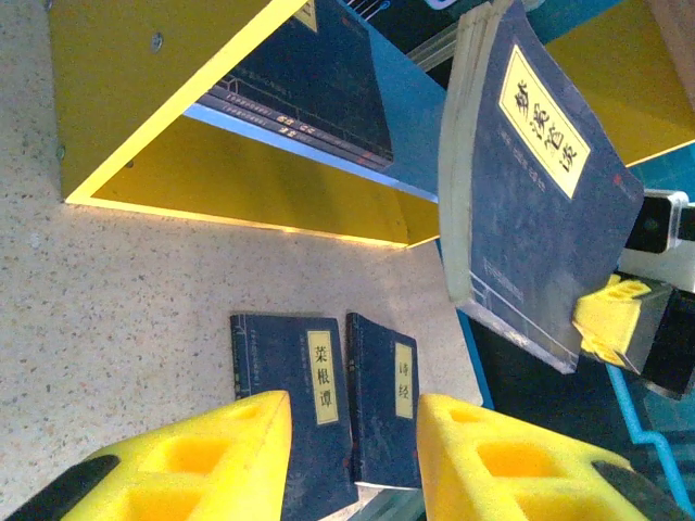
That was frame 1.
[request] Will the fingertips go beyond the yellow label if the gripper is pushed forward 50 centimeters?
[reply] Yep.
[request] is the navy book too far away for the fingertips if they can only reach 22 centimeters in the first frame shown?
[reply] Yep.
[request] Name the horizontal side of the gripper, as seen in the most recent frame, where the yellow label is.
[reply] Left.
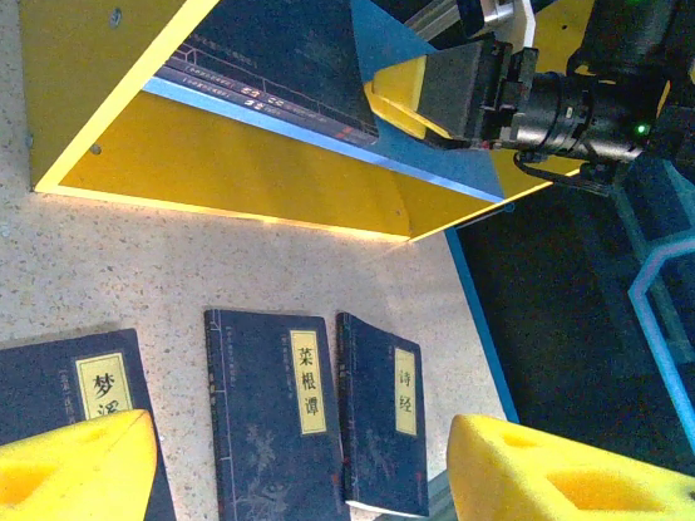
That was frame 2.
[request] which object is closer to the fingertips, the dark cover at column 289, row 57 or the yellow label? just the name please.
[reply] The dark cover.
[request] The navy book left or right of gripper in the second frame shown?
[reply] Left.
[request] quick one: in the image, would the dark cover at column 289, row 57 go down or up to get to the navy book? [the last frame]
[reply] Down.
